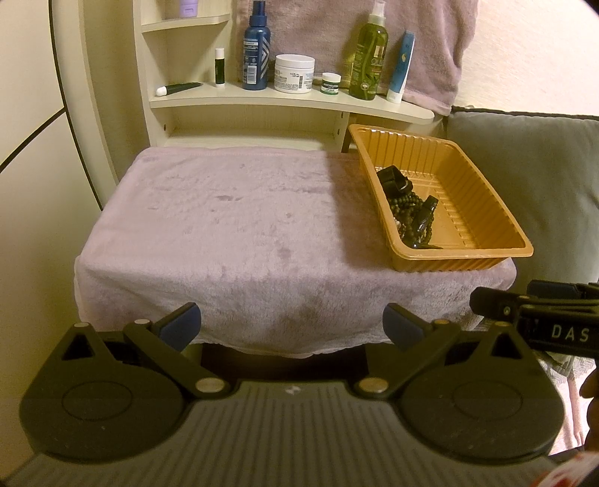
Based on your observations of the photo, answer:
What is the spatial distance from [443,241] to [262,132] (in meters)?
0.364

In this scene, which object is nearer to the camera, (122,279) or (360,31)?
(122,279)

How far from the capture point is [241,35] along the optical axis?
35.8 cm

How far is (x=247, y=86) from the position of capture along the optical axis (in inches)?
15.46

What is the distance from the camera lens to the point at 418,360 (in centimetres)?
6.8

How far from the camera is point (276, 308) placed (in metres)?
0.298

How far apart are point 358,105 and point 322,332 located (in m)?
0.339

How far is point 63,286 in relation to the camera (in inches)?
16.85

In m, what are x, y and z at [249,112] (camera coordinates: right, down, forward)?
(-0.081, -0.236, 0.482)

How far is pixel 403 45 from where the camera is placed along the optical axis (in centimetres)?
36.4

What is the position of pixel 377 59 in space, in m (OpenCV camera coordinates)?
(0.134, -0.284, 0.360)

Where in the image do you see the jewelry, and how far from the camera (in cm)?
(408, 204), 34.7 cm

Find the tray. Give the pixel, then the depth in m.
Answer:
[468, 180], 0.374 m

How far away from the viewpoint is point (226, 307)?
0.293m

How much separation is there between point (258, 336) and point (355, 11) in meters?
0.507

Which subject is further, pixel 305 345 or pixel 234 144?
pixel 234 144

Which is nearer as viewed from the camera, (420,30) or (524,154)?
(524,154)

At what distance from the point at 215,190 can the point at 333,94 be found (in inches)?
9.69

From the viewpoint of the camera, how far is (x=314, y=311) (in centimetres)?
30.4
